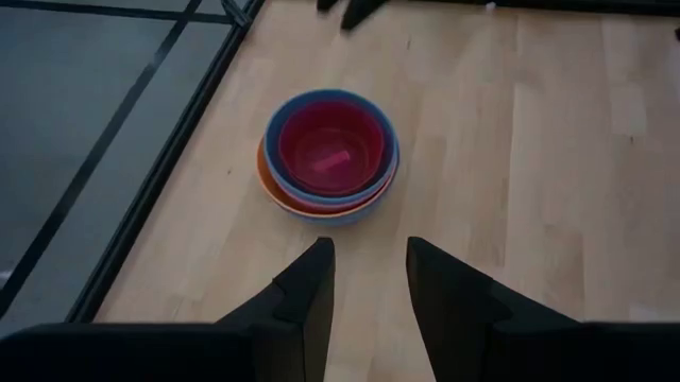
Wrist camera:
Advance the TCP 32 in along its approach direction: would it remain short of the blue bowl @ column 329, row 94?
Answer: no
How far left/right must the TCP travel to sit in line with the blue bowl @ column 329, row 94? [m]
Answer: Best guess: 0.027 m to the left.
